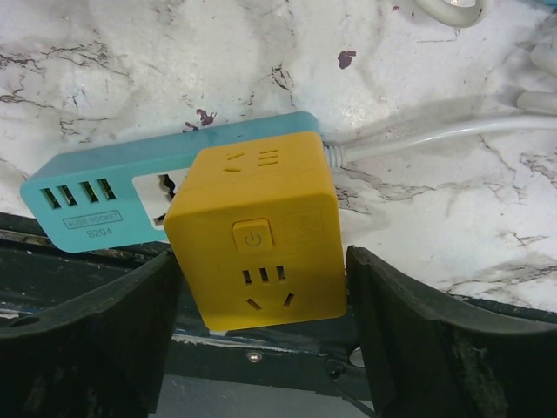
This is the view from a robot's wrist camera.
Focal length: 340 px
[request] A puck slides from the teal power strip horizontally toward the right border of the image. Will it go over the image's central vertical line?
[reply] yes
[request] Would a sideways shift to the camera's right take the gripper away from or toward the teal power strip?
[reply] away from
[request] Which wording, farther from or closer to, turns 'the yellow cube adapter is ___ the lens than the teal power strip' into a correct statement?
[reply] closer to
